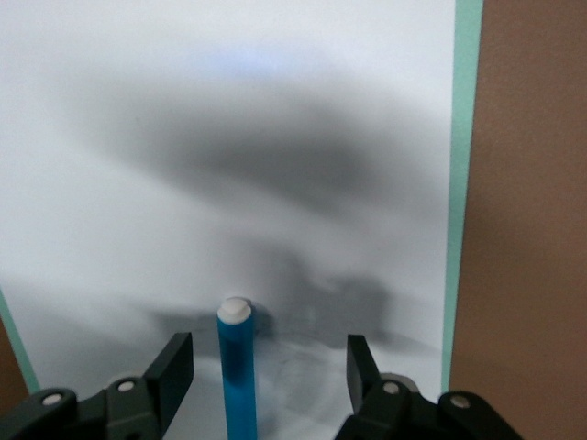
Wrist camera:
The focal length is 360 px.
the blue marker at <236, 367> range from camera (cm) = 16
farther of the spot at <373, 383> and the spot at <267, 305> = spot at <267, 305>
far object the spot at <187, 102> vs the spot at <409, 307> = spot at <409, 307>
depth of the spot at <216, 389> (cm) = 18
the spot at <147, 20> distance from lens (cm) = 13
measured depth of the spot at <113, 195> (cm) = 15
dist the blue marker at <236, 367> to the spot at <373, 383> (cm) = 7
